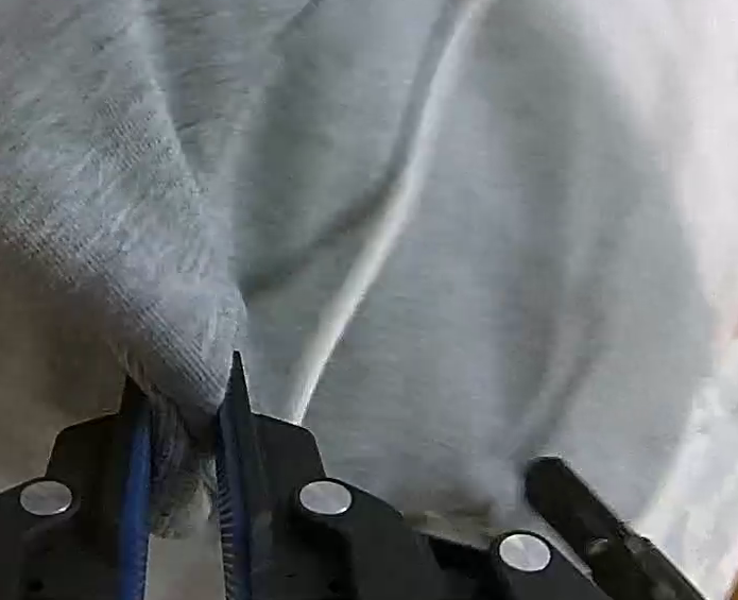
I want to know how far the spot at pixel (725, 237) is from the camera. 45.1 centimeters
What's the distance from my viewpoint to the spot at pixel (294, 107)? 15.7 centimeters
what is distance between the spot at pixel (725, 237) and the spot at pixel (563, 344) 26.2 centimeters
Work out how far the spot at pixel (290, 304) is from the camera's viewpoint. 17.4 centimeters
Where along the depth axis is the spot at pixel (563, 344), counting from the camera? 28.4 centimeters
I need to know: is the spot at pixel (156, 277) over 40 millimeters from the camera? Yes
